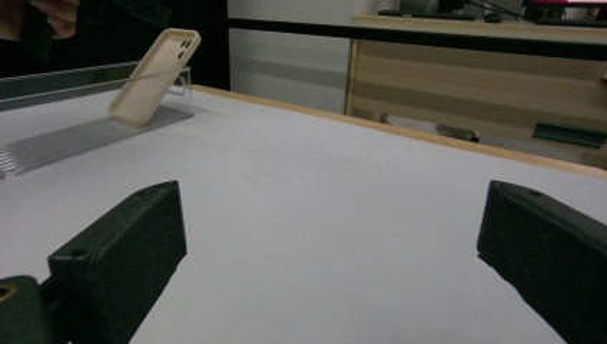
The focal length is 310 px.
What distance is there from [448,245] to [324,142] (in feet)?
0.712

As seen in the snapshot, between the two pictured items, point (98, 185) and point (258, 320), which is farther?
point (98, 185)

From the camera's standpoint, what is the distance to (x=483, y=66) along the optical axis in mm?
1231

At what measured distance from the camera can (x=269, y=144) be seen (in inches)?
16.04

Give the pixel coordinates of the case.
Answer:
(153, 75)

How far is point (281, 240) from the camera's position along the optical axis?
24.3 cm

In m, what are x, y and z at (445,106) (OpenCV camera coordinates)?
(0.636, -0.292, 1.369)

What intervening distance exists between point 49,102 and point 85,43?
86.3cm

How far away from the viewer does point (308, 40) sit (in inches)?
60.41

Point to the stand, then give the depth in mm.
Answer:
(73, 136), 395 mm

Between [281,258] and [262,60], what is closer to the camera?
[281,258]

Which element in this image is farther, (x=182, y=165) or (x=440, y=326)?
(x=182, y=165)

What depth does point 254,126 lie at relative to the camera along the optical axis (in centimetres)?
46.2

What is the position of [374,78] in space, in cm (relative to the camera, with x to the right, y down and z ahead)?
(34.4, -45.1, 147.8)

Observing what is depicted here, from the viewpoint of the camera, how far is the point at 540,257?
0.257 ft

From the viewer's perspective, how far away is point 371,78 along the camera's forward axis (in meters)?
1.486

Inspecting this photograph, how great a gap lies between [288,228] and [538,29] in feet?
4.310

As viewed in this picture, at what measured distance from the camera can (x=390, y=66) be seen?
1.418m

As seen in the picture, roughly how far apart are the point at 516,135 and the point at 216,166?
53.54 inches
